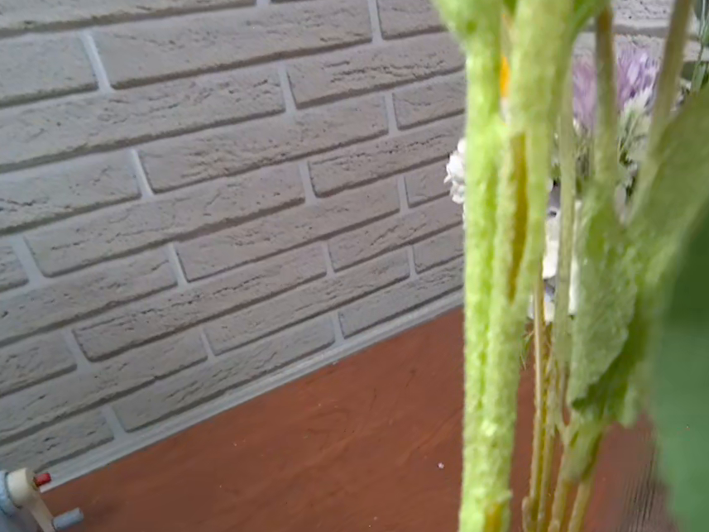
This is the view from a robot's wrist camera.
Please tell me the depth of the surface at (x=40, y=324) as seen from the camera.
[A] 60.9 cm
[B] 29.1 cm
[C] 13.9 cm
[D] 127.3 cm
[A] 60.9 cm
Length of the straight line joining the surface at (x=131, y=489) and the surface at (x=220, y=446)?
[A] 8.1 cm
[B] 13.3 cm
[A] 8.1 cm
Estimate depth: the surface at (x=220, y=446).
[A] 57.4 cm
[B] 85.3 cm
[A] 57.4 cm
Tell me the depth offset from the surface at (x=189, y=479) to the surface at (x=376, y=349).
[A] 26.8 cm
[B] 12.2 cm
[B] 12.2 cm
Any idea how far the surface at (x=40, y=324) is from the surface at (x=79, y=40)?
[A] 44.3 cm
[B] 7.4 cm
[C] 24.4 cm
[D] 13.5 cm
[C] 24.4 cm
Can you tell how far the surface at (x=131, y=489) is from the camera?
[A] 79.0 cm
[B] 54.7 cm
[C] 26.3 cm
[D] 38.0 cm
[B] 54.7 cm
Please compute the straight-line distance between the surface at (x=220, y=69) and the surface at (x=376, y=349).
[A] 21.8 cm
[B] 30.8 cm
[B] 30.8 cm
